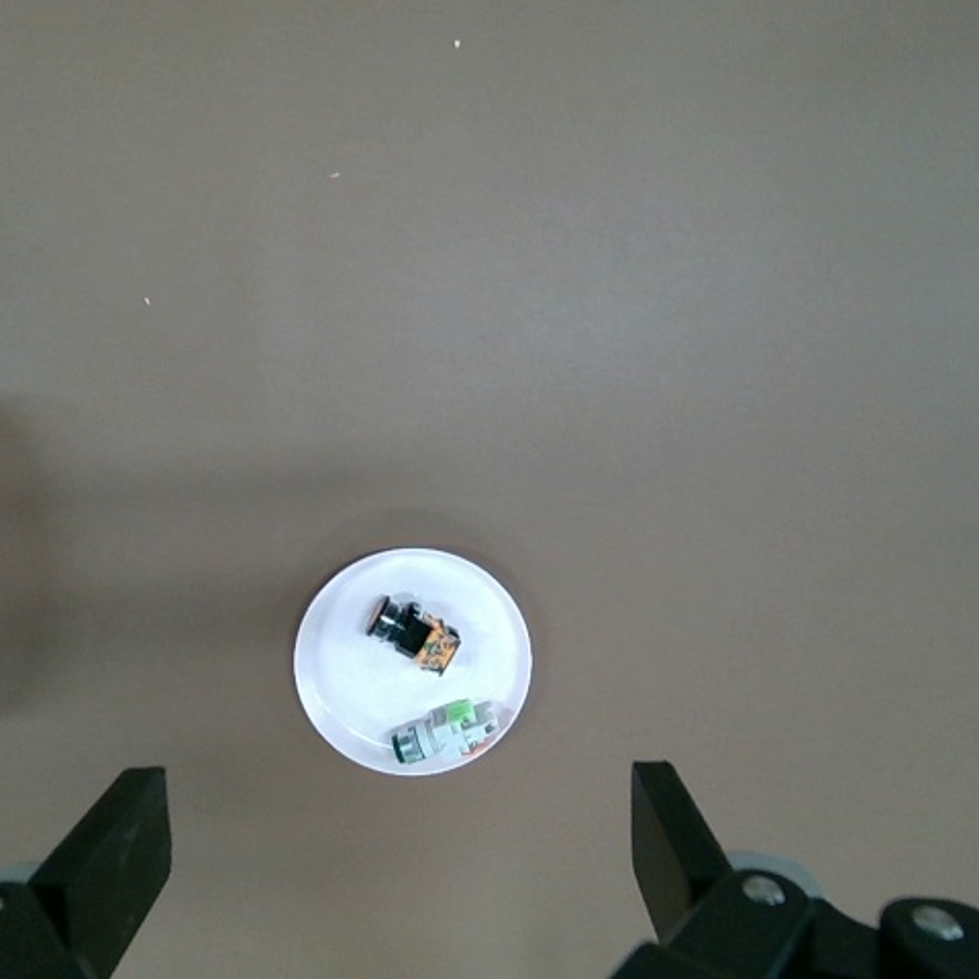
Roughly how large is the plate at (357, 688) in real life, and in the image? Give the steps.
True size: about 18.6 cm
Edge pixels: (294, 662), (531, 662)
Apparent size = 531 - 294 = 237 px
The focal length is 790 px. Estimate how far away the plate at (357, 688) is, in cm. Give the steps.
Distance from the camera = focal length * true size / apparent size = 790 * 18.6 / 237 = 62.0 cm
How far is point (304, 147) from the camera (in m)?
0.576
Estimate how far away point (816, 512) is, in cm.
63.0
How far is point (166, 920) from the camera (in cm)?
65.6
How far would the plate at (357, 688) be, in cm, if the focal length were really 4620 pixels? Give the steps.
Distance from the camera = focal length * true size / apparent size = 4620 * 18.6 / 237 = 362.6 cm
